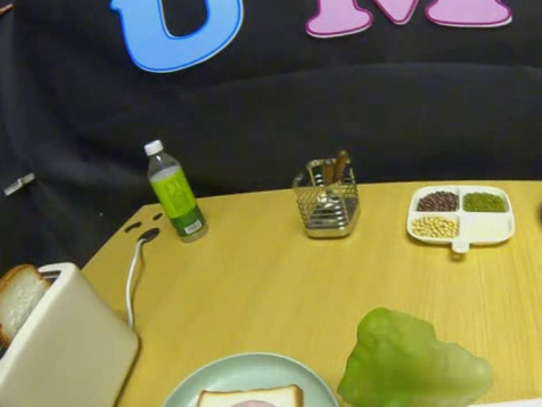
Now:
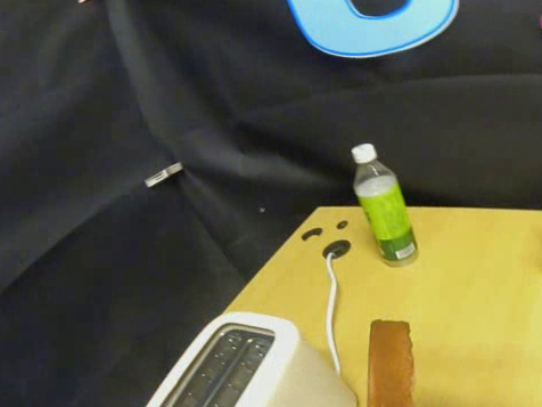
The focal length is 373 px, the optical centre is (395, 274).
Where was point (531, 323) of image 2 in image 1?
[277, 272]
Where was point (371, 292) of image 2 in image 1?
[165, 263]
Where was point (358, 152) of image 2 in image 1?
[149, 146]
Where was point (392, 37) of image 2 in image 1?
[192, 52]
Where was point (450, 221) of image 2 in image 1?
[238, 203]
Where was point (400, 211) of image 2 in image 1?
[183, 193]
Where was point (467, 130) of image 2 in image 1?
[249, 124]
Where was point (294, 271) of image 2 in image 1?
[112, 256]
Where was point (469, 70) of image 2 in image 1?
[248, 72]
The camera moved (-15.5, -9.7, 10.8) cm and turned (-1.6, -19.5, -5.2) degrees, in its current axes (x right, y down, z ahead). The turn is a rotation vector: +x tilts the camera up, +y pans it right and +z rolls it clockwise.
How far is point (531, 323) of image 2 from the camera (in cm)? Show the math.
Same point in image 1: (277, 272)
Lens distortion: too large to triangulate
Estimated depth ≈ 44.6 cm
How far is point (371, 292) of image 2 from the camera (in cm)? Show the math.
Same point in image 1: (165, 263)
Lens distortion: too large to triangulate
Estimated depth ≈ 57.6 cm
